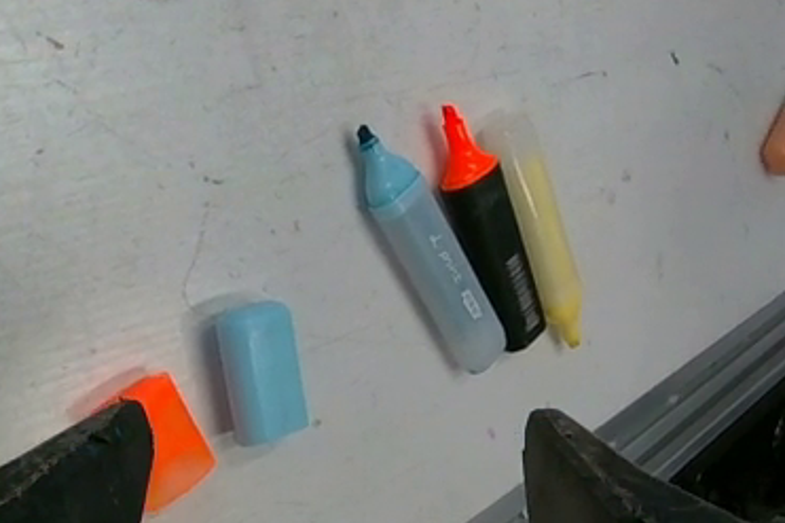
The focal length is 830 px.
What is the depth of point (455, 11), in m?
0.31
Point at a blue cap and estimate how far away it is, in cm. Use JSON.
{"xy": [259, 350], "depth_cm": 24.3}
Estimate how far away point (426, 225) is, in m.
0.29
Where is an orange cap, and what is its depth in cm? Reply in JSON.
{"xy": [183, 460], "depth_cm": 23.4}
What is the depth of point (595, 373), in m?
0.38
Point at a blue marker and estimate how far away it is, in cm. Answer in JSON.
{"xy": [417, 233], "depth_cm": 28.7}
